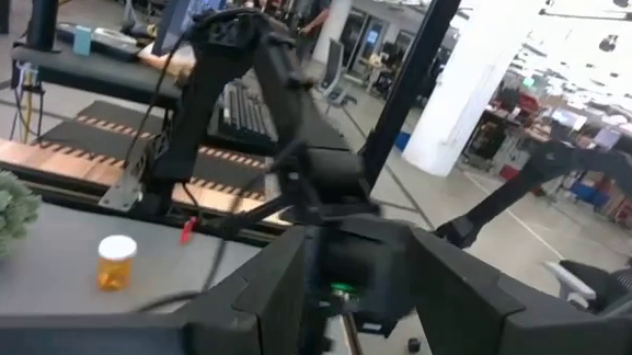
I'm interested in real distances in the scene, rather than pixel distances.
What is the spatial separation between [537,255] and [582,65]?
285.6cm

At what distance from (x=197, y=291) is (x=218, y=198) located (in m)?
0.267

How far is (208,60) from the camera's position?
46.8 centimetres

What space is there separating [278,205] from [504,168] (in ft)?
17.817

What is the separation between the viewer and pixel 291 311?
0.267 ft

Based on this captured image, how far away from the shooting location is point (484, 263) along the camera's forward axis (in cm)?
7.7

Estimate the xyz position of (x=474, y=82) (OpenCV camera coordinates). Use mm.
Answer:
(1777, -1059, 3907)

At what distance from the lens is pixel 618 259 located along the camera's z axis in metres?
4.070

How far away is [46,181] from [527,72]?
5572 millimetres

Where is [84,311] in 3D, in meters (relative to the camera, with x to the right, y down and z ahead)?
(-0.296, 0.172, 0.457)

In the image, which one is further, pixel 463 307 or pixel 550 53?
pixel 550 53

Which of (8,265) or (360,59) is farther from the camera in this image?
(360,59)

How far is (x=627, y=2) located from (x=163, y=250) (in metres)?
5.331

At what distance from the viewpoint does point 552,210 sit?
4975 millimetres

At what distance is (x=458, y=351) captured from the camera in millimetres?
72

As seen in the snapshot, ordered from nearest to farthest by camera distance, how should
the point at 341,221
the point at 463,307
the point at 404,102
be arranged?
1. the point at 463,307
2. the point at 341,221
3. the point at 404,102

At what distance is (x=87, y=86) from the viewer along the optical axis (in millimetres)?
839

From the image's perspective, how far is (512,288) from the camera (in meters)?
0.066

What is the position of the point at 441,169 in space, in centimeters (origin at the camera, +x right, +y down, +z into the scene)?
(158.5, -10.3, 441.2)

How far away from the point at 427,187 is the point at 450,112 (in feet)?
3.117

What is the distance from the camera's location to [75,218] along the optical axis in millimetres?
589

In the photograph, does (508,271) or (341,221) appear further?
(508,271)

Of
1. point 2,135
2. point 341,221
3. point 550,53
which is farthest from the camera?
point 550,53
